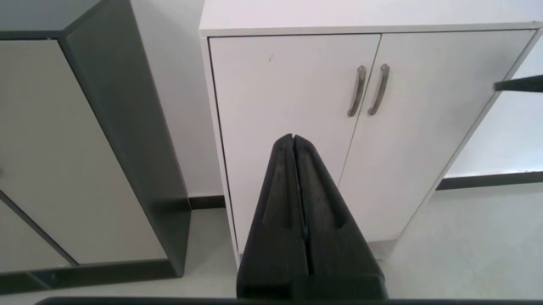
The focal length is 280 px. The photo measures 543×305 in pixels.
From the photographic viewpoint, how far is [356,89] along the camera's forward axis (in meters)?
0.42

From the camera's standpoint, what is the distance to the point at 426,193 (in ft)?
2.10

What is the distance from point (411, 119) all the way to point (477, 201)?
2.640 ft

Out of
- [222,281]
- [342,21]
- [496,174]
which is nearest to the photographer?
[342,21]

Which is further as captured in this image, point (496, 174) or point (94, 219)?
point (496, 174)

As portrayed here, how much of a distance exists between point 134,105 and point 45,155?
167mm

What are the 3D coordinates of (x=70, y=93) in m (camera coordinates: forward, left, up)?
(0.382, 0.269, 0.085)

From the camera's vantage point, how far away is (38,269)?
73.0cm

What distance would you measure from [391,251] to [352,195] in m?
0.38

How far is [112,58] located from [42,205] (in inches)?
12.77

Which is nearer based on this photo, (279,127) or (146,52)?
(279,127)

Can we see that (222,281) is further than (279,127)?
Yes

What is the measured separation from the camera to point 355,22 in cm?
36.0

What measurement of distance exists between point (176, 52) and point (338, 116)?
0.39 metres

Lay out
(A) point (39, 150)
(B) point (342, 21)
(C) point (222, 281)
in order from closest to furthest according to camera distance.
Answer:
(B) point (342, 21) → (A) point (39, 150) → (C) point (222, 281)

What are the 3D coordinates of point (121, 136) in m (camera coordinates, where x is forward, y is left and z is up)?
(0.481, 0.251, 0.033)

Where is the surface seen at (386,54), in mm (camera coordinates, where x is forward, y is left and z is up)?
(388, -164, 141)

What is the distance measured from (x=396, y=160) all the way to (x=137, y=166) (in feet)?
1.66

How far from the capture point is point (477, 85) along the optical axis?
0.44m

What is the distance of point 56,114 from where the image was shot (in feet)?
1.33

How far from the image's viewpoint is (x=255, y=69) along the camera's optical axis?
0.38m

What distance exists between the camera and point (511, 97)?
833 millimetres

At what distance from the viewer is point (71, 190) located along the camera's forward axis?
20.46 inches
